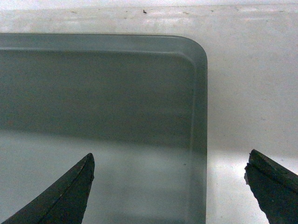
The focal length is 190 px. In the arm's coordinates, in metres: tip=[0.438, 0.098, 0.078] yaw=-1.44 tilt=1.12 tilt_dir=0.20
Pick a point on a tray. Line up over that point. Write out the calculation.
Tray: at (103, 107)
Where the gripper would land: (171, 174)
Error right in the picture ≈ -0.060 m
Error up in the picture ≈ 0.061 m
Picture right, in the arm's axes = (cos(yaw), sin(yaw)) = (cos(-1.44), sin(-1.44)) = (0.130, -0.991)
Picture up, in the arm's axes = (-sin(yaw), cos(yaw)) = (0.991, 0.130)
Move = error right · picture right + error up · picture up = -0.060 · (0.130, -0.991) + 0.061 · (0.991, 0.130) = (0.053, 0.067) m
Target = tip + move = (0.438, 0.098) + (0.053, 0.067) = (0.491, 0.165) m
Distance to move = √(0.053² + 0.067²) = 0.085 m
Lined up already (within 0.02 m)? 0.085 ≥ 0.02, so no
